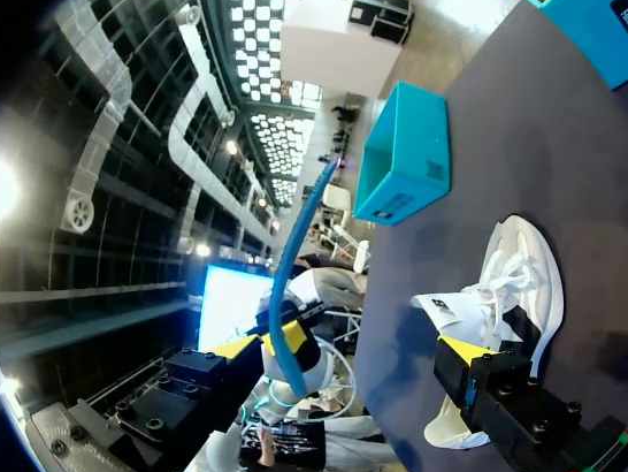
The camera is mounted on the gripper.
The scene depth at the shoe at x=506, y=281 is 0.178 meters.
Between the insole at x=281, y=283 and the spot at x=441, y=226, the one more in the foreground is the insole at x=281, y=283.
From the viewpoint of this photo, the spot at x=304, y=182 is 7.179 meters away.
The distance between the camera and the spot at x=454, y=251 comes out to 0.407 meters.
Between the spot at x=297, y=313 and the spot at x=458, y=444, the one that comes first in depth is the spot at x=458, y=444.
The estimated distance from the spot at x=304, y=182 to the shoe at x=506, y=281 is 7.210 meters.
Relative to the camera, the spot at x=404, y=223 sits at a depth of 0.698 meters.
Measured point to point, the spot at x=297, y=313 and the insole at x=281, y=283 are 0.142 meters apart.
